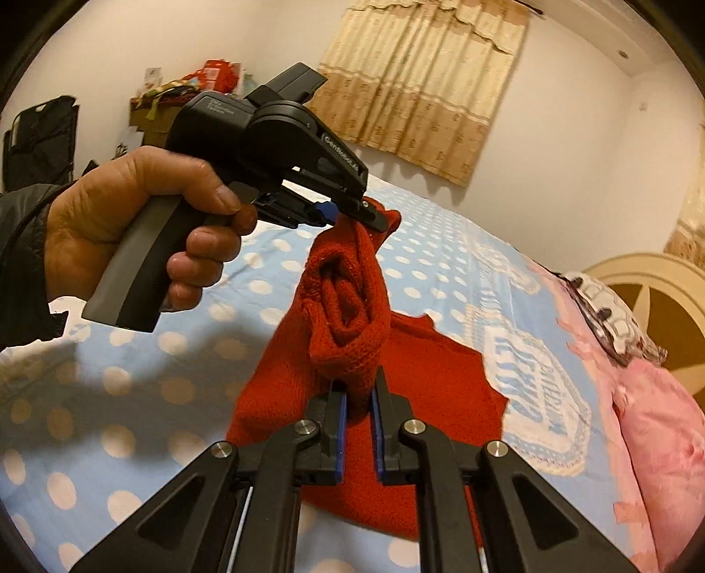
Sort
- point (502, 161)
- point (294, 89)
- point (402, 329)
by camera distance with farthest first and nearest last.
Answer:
point (502, 161) → point (402, 329) → point (294, 89)

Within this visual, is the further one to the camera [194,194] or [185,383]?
[185,383]

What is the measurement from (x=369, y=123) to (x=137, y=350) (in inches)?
83.54

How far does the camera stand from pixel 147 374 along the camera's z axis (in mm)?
167

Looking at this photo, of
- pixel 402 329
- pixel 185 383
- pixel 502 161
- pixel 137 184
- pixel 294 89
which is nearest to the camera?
pixel 137 184

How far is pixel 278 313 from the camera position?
294 mm

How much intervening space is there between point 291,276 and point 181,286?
0.245 m

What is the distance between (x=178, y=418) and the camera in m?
0.155

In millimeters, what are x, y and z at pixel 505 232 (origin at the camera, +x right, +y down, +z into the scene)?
(1188, -562, 1860)

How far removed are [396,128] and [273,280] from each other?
1903mm

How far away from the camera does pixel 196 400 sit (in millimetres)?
174

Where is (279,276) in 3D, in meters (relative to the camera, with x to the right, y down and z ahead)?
(-0.099, -0.036, 0.347)

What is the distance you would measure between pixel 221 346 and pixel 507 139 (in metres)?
2.216

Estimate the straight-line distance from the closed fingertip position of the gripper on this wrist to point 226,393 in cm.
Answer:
12.5

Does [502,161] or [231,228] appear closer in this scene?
[231,228]

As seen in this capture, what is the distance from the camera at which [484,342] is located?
390 millimetres

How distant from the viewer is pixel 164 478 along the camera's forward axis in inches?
4.50

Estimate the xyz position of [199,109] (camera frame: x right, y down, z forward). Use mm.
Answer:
(-73, -91, 87)

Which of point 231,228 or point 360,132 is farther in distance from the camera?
point 360,132

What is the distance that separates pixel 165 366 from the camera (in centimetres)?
18.2

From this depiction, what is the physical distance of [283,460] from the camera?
0.200 ft

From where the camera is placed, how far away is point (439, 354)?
318 millimetres

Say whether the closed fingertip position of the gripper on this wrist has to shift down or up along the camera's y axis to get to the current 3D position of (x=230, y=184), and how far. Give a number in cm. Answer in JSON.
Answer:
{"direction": "up", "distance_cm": 10.1}

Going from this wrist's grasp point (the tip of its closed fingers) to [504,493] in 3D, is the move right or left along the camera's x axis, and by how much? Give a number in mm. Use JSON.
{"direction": "right", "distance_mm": 35}

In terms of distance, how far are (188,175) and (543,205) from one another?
7.526 ft

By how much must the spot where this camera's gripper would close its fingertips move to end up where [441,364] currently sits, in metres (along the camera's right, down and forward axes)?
(0.102, 0.036, 0.176)

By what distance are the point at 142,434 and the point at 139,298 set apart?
11.2 cm
